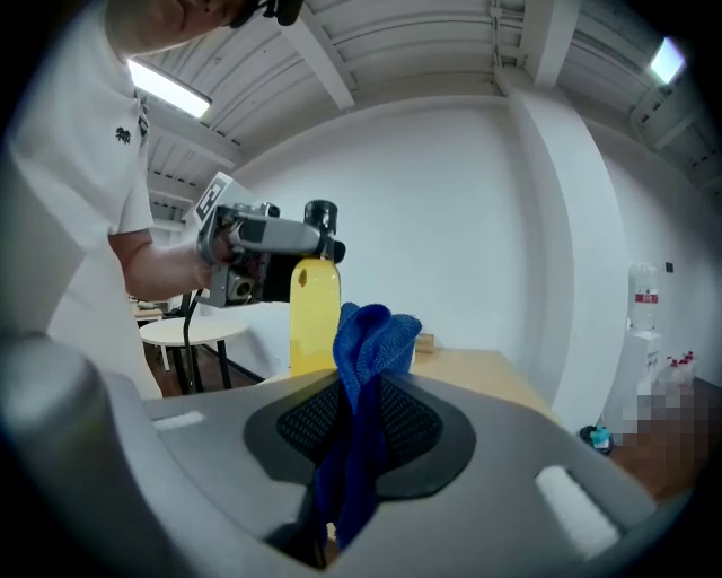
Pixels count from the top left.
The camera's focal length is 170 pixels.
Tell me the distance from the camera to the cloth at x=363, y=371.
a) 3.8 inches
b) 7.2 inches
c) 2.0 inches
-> a
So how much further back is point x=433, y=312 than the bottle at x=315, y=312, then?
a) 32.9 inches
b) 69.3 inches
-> a
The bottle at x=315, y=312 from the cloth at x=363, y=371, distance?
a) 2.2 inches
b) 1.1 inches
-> a
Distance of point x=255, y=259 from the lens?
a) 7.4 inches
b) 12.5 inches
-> a
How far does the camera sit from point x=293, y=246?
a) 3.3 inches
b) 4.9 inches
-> b
